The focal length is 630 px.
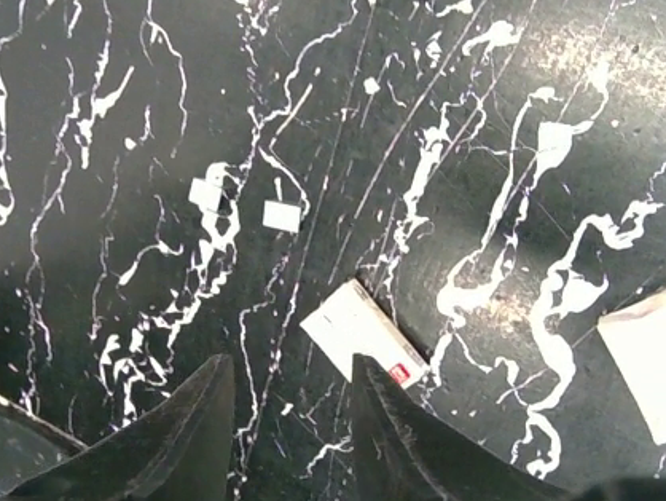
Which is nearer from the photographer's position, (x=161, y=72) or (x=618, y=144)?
(x=618, y=144)

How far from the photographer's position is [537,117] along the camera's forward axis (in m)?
0.257

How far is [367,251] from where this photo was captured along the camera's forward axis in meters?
0.293

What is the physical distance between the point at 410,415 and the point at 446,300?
185 millimetres

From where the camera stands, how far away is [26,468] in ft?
1.368

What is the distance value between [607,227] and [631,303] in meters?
0.032

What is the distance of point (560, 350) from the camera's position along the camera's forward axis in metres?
0.269

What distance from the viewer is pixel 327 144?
292mm

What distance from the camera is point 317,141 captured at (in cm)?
29.3

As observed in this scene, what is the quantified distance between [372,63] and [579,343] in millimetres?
149

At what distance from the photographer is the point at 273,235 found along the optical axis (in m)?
0.310

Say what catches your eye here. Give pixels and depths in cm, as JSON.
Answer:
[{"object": "staples", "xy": [282, 214], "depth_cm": 30.1}]

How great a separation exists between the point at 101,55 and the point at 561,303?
26.0cm

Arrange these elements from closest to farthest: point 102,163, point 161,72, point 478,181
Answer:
1. point 478,181
2. point 161,72
3. point 102,163

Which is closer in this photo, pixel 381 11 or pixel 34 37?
pixel 381 11

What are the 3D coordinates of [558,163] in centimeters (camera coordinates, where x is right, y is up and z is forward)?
(9.0, 3.4, 25.7)

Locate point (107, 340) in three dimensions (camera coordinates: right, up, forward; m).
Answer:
(-0.134, -0.054, 0.362)

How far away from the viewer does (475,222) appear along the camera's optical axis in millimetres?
273
